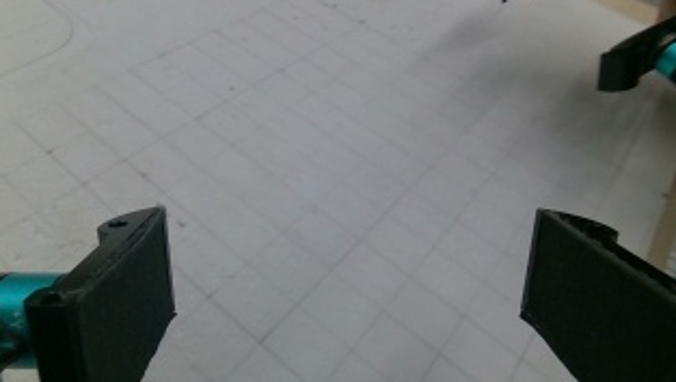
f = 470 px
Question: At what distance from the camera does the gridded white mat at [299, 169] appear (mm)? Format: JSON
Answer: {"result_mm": 209}

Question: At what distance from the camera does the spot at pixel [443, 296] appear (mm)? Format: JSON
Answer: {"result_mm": 182}

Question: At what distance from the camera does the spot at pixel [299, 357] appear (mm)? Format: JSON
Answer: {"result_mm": 153}

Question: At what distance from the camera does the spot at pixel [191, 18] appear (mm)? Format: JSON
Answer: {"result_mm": 269}

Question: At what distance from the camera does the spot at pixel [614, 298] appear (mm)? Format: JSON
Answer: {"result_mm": 76}

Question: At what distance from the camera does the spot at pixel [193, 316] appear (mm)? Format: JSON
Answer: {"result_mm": 153}

